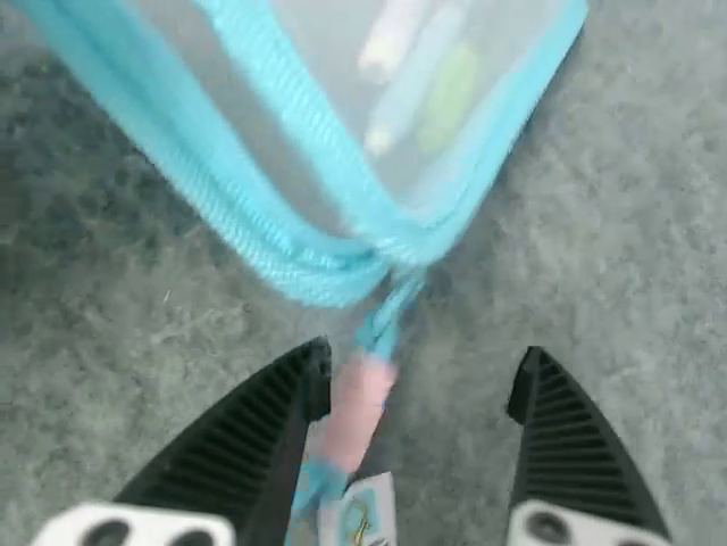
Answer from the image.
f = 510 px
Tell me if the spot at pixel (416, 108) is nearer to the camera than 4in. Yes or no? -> no
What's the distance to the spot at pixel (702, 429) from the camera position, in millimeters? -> Depth: 212mm.
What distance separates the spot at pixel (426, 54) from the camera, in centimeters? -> 20.6cm or so.
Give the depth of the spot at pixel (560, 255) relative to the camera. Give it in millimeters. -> Roughly 208mm from the viewpoint.
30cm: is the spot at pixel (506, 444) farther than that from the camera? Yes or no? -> no
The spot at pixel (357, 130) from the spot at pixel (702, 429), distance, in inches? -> Estimated: 7.3in.
